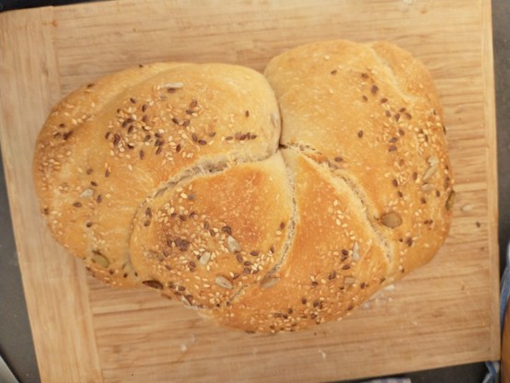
Looking at this photo, what's the depth of the baked bread roll?
A: 33.2 inches
B: 20.1 inches
=> B
Depth reading at the surface at (280, 277)?
A: 72.0 inches
B: 20.6 inches
C: 134.4 inches
D: 38.5 inches
=> B
please estimate depth for the surface at (450, 9)
A: 2.4 inches
B: 5.2 inches
C: 23.7 inches
D: 11.1 inches
=> C
Checking: how far is the surface at (409, 179) from my camera right now?
A: 20.8 inches
B: 40.2 inches
=> A
need distance the surface at (450, 9) to the baked bread roll at (254, 180)
A: 7.9 inches
B: 13.0 inches
=> A
depth of the surface at (136, 109)
A: 88.2 inches
B: 20.6 inches
C: 42.6 inches
=> B
